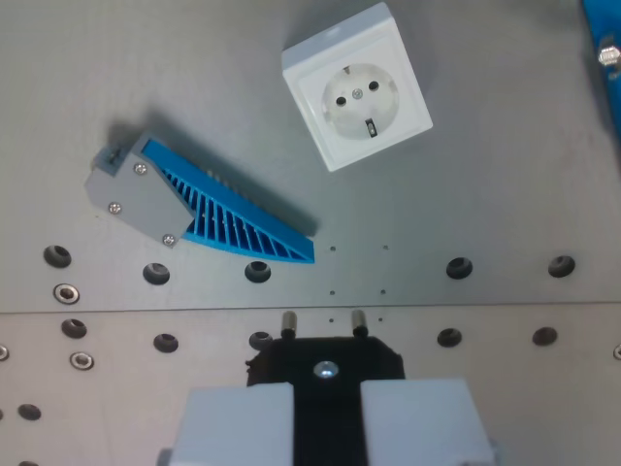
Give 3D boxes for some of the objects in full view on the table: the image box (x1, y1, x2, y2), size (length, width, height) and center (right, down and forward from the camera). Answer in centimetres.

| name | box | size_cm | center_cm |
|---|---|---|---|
| white power socket | [282, 3, 433, 171] | [6.2, 5.9, 5.1] | [2.4, -8.1, 32.5] |
| blue plastic part | [142, 140, 314, 263] | [11.8, 3.5, 3.4] | [-5.4, -1.3, 36.9] |

